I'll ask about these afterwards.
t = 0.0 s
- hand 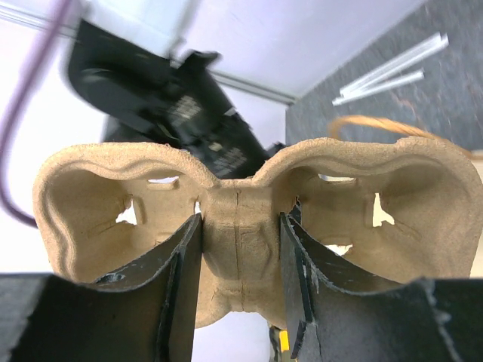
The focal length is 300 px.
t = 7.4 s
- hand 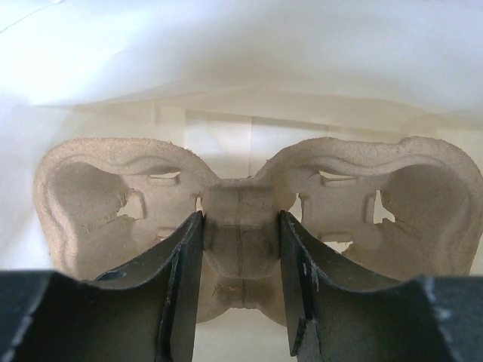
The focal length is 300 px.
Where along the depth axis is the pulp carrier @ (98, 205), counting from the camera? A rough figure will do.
16 centimetres

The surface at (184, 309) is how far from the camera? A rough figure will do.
9 centimetres

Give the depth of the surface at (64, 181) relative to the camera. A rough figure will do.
15 centimetres

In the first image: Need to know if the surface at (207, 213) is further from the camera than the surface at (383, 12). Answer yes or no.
no

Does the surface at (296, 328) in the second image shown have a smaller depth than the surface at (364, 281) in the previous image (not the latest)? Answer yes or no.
no

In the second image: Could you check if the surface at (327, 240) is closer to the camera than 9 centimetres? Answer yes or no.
no

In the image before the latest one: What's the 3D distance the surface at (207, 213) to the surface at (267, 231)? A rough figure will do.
3 centimetres

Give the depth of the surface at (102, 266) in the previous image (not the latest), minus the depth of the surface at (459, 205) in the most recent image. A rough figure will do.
4 centimetres

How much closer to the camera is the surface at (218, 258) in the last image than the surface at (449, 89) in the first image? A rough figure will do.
34 centimetres

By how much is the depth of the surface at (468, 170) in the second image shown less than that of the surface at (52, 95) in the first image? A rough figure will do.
56 centimetres

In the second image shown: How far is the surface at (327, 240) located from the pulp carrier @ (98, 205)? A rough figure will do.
13 centimetres

